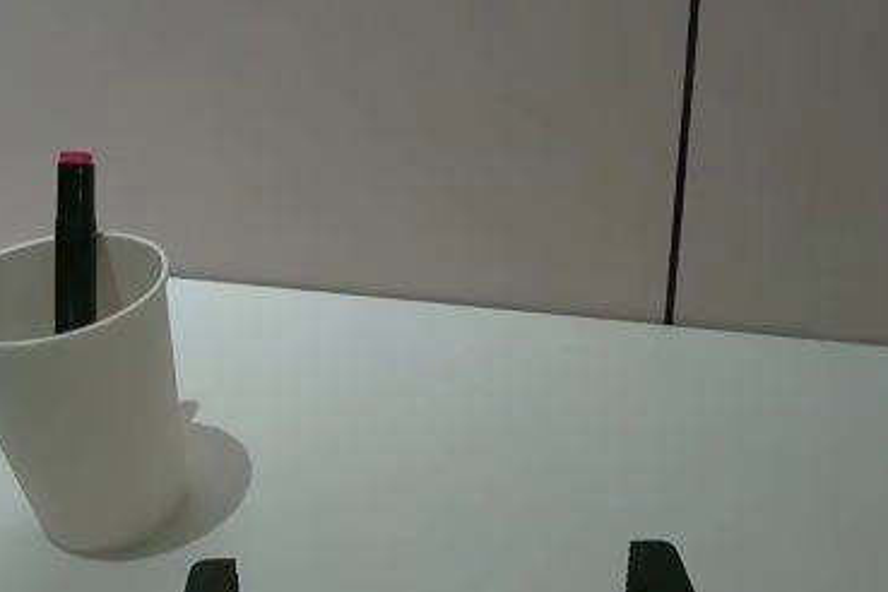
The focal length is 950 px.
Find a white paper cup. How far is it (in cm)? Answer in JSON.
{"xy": [83, 407], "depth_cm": 35.1}
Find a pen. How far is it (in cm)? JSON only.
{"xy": [75, 167], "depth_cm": 39.3}
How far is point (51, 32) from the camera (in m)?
0.540
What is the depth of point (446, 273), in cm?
55.4
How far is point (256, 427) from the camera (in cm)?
47.1
